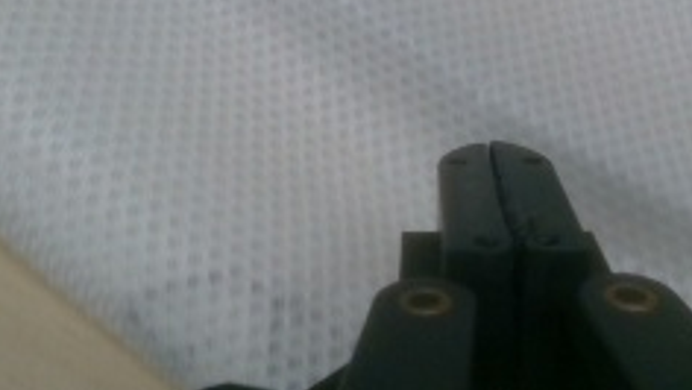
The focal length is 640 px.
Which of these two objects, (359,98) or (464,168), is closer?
(464,168)

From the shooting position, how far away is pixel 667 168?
0.152 meters

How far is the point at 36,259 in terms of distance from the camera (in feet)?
0.565

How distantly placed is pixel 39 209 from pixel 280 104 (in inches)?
2.57

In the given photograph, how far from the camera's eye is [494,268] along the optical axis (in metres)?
0.077

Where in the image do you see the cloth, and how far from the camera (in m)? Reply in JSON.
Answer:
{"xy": [397, 21], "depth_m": 0.176}

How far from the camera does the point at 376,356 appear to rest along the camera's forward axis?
2.51 inches

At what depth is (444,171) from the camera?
9.8 centimetres

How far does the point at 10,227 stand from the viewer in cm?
17.5

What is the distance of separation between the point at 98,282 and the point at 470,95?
0.103 metres

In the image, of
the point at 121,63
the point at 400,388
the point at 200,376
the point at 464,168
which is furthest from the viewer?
the point at 121,63

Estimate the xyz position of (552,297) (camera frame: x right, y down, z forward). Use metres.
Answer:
(0.025, 0.012, 0.075)

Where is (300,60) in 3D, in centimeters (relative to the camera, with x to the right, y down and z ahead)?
(-1.2, -3.8, 17.8)

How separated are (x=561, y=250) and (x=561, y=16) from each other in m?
0.119

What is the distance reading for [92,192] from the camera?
0.170 meters

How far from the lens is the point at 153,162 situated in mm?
172

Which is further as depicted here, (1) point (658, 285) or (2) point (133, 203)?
(2) point (133, 203)

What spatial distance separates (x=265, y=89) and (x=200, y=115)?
0.018 meters
